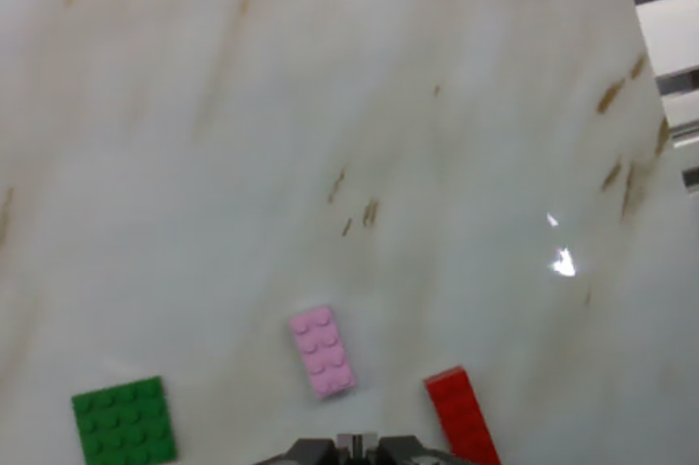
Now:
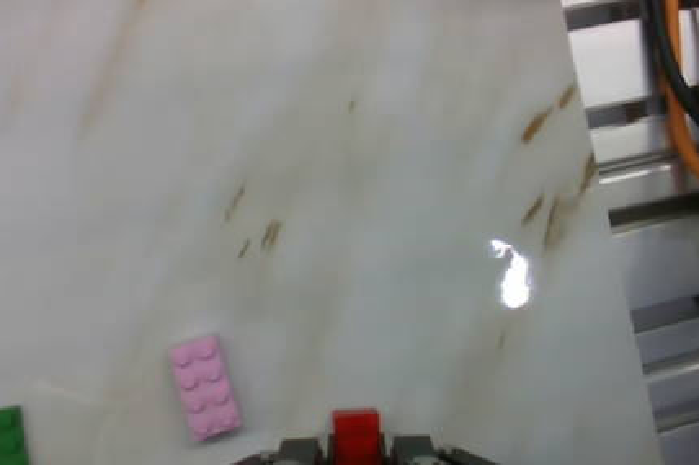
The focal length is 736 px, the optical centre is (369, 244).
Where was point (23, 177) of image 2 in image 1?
[150, 173]
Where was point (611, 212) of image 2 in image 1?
[685, 173]
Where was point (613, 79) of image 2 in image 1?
[681, 47]
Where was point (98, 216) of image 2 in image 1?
[217, 204]
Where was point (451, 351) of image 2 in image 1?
[540, 311]
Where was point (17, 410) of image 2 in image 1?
[157, 380]
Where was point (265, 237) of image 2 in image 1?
[365, 216]
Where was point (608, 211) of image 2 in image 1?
[682, 172]
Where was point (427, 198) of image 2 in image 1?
[510, 170]
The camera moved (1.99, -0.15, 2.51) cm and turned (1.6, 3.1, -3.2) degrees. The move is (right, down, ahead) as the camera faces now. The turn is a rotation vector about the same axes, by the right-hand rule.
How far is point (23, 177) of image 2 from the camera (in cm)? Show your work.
Same point in image 1: (150, 173)
Lens distortion: small
With the camera's turn undone = (150, 173) rotated by (-1.6, -3.1, 3.2) degrees = (110, 179)
Shift in x = 110 − 23 = 87 px
Pixels from centre = 110 − 369 = -259 px
Depth = (focal length × move right − pixels from centre × move ahead) ÷ shift = (736 × 1.99 − (-259) × 2.51) ÷ 87 = (1464.64 − (-650.09)) ÷ 87 = 2114.73 ÷ 87 = 24.3 cm
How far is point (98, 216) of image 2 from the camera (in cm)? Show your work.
Same point in image 1: (217, 204)
Lens distortion: small
With the camera's turn undone = (217, 204) rotated by (-1.6, -3.1, 3.2) degrees = (177, 215)
Shift in x = 177 − 98 = 79 px
Pixels from centre = 177 − 369 = -192 px
Depth = (focal length × move right − pixels from centre × move ahead) ÷ shift = (736 × 1.99 − (-192) × 2.51) ÷ 79 = (1464.64 − (-481.92)) ÷ 79 = 1946.56 ÷ 79 = 24.6 cm
